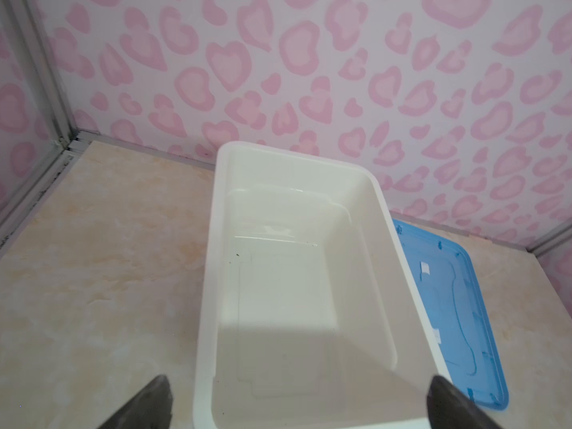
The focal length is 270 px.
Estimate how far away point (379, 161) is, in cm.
58.6
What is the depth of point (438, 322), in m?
0.507
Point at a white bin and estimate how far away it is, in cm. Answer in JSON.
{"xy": [321, 357], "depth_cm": 40.9}
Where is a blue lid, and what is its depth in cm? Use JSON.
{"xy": [449, 287], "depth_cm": 56.8}
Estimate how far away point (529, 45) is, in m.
0.426
